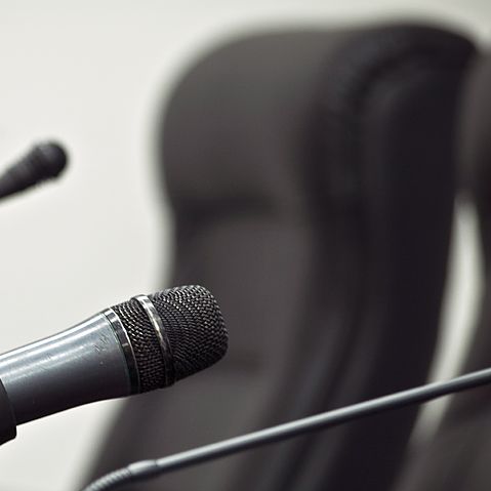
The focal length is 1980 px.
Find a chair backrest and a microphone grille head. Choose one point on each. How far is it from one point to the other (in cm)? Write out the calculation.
Chair backrest: at (301, 271), depth ≈ 212.9 cm
Microphone grille head: at (173, 334), depth ≈ 110.4 cm
Difference across the image ≈ 17.8 cm
Depth difference = 212.9 - 110.4 = 102.5 cm
Total distance = √(difference across the image² + depth difference²) = √(17.8² + 102.5²) = 104.0 cm
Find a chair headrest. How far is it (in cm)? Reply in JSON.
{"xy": [284, 116], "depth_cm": 211.5}
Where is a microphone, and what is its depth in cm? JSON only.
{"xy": [28, 383], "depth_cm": 107.8}
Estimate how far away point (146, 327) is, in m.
1.10
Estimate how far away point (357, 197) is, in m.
2.09
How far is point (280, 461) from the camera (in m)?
2.03
